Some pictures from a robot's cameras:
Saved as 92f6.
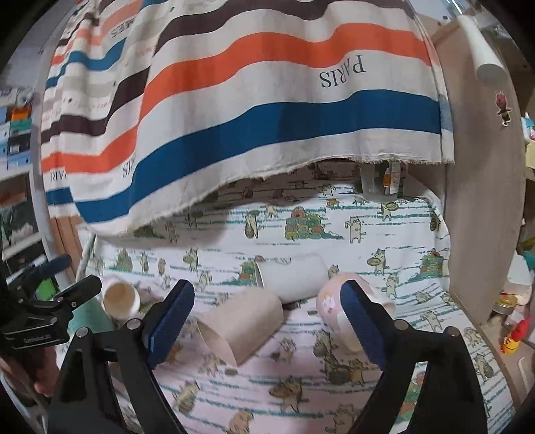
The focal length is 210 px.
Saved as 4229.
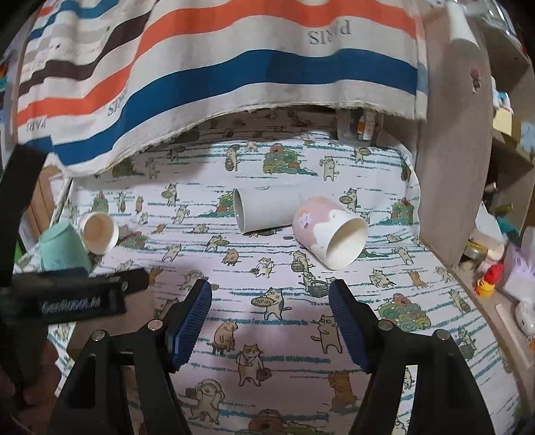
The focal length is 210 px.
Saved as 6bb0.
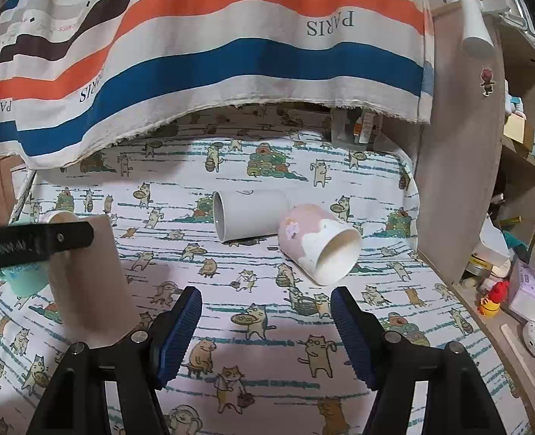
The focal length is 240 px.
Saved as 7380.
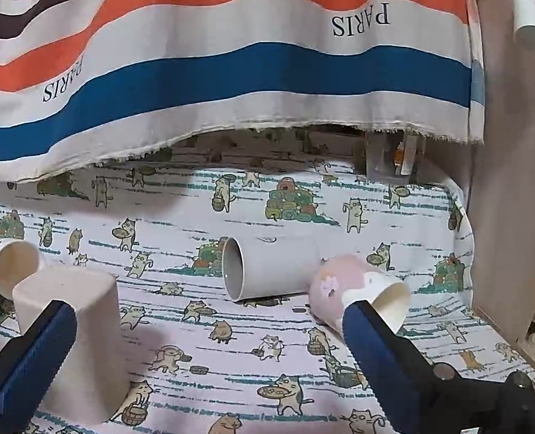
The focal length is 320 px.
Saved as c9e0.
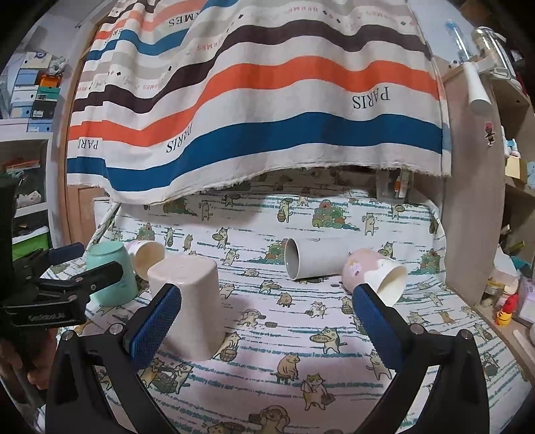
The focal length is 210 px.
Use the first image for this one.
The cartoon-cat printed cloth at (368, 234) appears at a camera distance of 14 inches.
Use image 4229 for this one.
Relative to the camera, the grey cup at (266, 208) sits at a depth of 14 inches.
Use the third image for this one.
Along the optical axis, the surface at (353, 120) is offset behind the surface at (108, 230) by 8 inches.
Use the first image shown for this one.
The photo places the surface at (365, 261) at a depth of 14 inches.
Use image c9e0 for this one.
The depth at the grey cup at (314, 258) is 14 inches.
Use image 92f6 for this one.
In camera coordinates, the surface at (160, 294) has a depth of 15 inches.
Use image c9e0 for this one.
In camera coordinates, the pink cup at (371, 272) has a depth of 11 inches.
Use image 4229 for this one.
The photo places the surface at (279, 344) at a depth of 7 inches.
